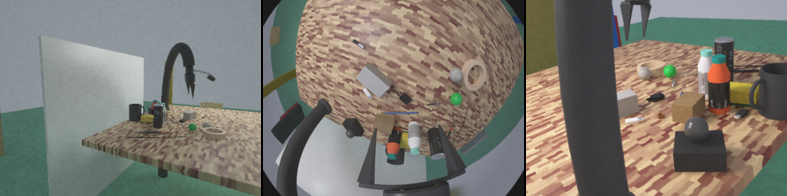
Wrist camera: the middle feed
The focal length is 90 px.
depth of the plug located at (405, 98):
28.9 cm
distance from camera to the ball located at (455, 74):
20.5 cm
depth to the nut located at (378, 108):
33.7 cm
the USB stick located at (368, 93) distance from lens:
30.3 cm
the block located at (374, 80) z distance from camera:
23.4 cm
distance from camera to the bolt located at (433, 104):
29.4 cm
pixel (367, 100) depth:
33.2 cm
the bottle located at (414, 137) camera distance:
28.7 cm
